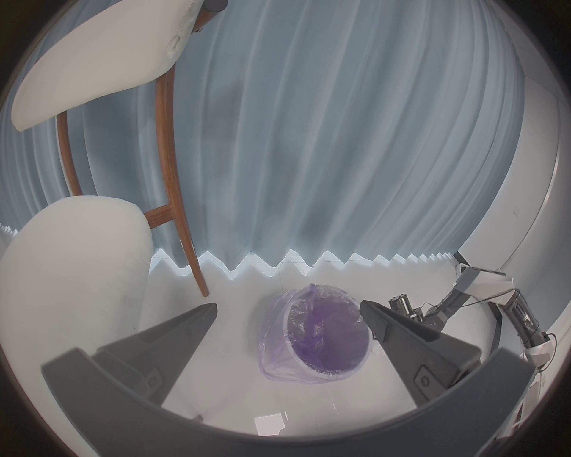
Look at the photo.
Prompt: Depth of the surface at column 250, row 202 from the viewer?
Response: 46.4 centimeters

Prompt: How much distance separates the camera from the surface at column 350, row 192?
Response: 52.3 centimeters

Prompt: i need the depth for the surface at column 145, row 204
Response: 39.5 centimeters

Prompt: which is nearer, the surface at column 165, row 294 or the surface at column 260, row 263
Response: The surface at column 165, row 294

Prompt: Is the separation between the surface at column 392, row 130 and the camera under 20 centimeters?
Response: No

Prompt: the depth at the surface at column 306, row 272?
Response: 76.6 centimeters

